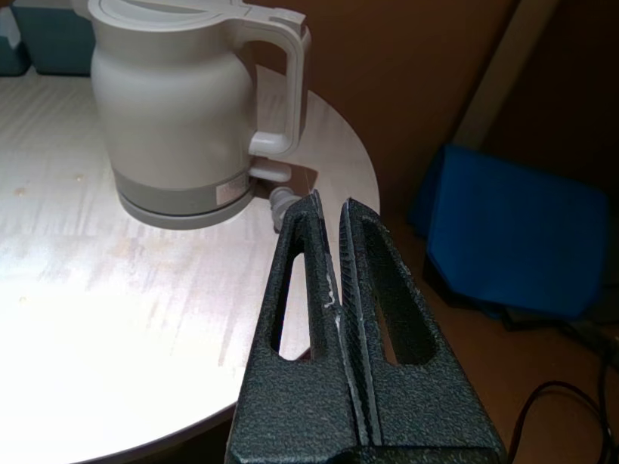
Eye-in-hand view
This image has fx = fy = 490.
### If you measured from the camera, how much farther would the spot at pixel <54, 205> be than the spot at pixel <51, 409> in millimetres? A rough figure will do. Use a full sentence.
The additional distance from the camera to the spot at pixel <54, 205>, beyond the spot at pixel <51, 409>, is 141 mm.

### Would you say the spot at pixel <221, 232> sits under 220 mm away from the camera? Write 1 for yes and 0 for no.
0

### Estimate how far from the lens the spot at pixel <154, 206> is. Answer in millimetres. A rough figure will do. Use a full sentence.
From where the picture was taken, the spot at pixel <154, 206> is about 421 mm away.

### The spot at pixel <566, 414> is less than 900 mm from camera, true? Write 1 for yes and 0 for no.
1

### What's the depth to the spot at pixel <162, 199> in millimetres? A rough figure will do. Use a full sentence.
The estimated depth of the spot at pixel <162, 199> from the camera is 413 mm.

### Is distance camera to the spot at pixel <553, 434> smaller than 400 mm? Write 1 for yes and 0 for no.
0

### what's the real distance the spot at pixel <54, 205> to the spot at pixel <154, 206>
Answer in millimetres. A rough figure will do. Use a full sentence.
The 3D distance between the spot at pixel <54, 205> and the spot at pixel <154, 206> comes to 120 mm.

